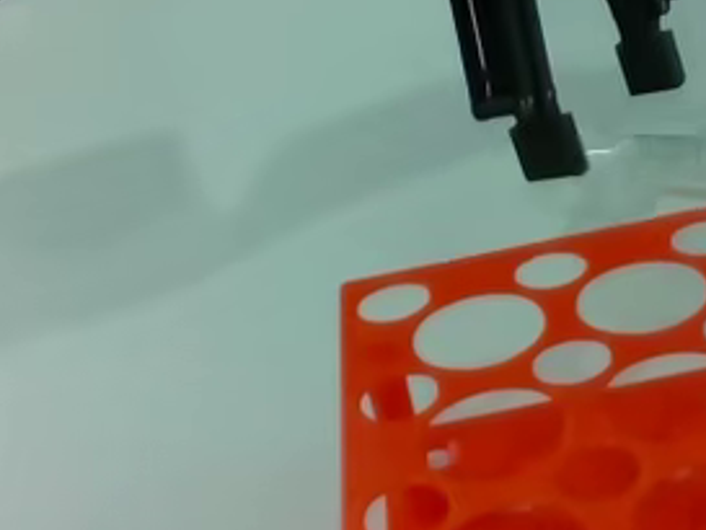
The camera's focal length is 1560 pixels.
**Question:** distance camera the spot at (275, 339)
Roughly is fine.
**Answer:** around 19 inches

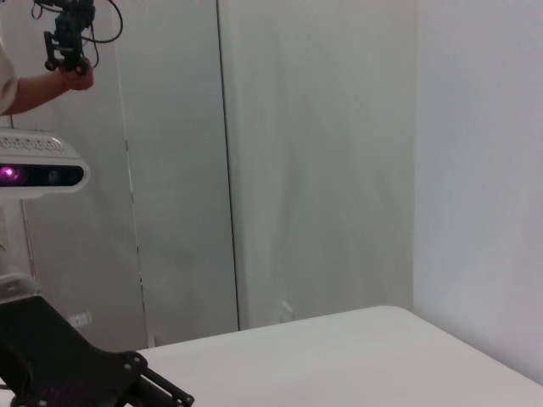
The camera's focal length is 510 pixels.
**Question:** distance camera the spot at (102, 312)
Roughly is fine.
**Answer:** around 80 inches

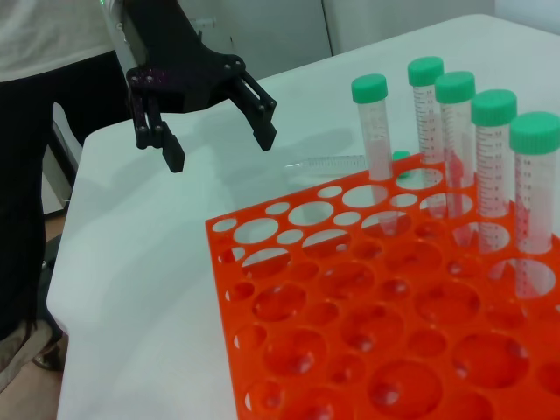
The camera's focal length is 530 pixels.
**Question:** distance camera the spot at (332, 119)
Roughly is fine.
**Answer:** around 24 inches

